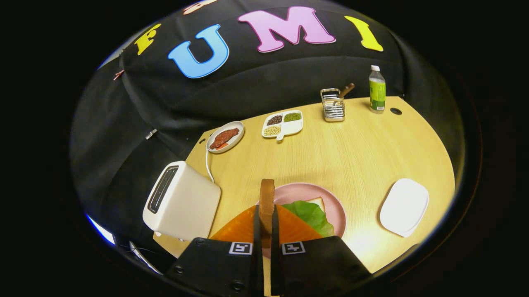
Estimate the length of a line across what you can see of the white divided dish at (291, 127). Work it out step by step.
Actual size ≈ 16.4 cm
Edges: (261, 130), (303, 121)
Size in pixels = sqrt((303 - 261)^2 + (130 - 121)^2) = 43 px
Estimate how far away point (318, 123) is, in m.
0.454
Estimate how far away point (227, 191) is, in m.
0.381
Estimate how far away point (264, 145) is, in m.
0.477
